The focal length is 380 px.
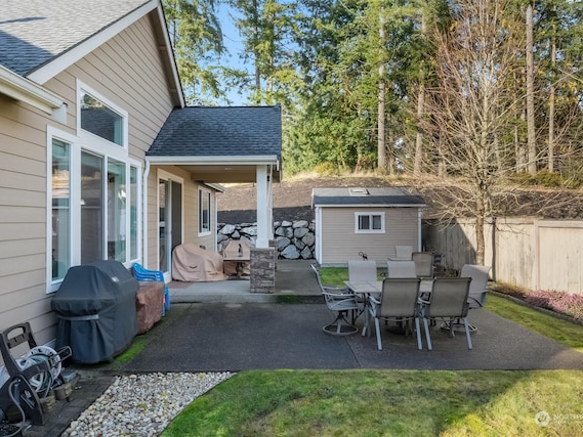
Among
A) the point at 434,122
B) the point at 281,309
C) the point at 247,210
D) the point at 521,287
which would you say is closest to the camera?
the point at 281,309

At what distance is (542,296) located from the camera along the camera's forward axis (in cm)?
761

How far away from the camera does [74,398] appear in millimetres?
3542

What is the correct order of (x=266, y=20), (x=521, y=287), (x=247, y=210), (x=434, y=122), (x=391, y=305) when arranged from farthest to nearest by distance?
1. (x=266, y=20)
2. (x=247, y=210)
3. (x=434, y=122)
4. (x=521, y=287)
5. (x=391, y=305)

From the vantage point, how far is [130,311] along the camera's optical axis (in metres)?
4.78

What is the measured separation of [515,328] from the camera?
6.03 metres

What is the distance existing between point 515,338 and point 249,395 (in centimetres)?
403

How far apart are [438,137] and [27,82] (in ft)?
36.6

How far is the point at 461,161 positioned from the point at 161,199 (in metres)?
8.01

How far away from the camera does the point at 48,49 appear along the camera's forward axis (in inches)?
173

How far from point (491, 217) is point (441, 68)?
4.17m

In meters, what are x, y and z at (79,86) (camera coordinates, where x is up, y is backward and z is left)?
(1.75, -5.03, 2.81)

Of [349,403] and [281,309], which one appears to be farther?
[281,309]

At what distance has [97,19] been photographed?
19.1 feet

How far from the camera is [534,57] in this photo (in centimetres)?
2017

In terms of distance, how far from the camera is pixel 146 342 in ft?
16.9

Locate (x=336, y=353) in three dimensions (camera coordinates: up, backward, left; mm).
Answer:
(-1683, -4799, -559)

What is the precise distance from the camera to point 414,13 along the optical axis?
21003 millimetres

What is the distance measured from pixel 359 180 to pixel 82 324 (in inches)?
719

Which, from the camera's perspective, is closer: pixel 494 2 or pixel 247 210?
pixel 494 2

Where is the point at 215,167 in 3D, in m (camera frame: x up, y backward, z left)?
(1.19, -8.86, 1.76)

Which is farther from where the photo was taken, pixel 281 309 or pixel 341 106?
pixel 341 106

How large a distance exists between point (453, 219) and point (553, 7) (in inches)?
573
